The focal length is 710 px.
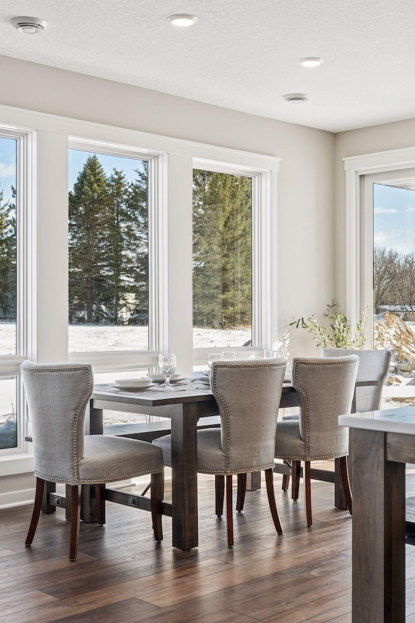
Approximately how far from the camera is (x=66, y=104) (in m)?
4.77

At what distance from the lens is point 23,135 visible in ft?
15.3

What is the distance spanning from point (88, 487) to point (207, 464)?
842 mm

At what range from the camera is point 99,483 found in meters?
3.45

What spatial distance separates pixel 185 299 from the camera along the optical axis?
5.40 meters

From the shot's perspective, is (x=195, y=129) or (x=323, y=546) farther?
(x=195, y=129)

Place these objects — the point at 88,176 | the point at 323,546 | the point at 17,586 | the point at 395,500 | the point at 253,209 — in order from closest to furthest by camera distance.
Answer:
the point at 395,500 → the point at 17,586 → the point at 323,546 → the point at 88,176 → the point at 253,209

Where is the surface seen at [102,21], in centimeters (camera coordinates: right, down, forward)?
(-58, -160, 391)

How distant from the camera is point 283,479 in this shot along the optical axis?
482 centimetres

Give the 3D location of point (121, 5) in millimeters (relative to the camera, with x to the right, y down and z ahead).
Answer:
(-449, -1596, 3709)

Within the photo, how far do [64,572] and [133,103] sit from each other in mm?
3277

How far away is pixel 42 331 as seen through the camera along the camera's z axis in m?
4.62

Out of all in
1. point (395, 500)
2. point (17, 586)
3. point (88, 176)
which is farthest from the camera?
point (88, 176)

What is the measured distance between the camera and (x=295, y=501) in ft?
14.8

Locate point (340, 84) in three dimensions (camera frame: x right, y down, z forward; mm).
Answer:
(944, -1606, 5035)

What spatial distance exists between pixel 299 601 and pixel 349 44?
313 cm

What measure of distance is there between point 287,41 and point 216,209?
5.96 feet

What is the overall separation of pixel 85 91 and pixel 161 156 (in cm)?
76

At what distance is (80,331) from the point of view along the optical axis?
16.3ft

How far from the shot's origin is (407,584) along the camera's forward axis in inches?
120

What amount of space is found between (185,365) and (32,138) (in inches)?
77.2

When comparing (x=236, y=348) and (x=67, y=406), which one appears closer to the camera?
(x=67, y=406)
